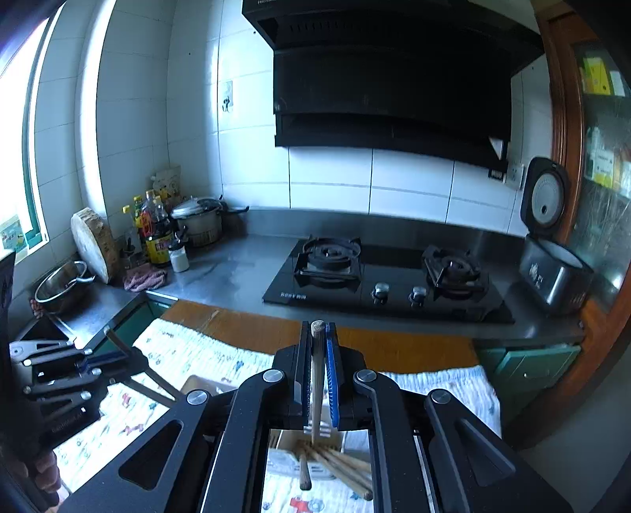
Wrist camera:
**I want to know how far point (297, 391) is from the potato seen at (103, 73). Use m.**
Not in frame.

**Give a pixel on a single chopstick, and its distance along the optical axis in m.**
(316, 379), 0.108 meters

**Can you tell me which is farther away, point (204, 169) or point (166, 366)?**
Point (204, 169).

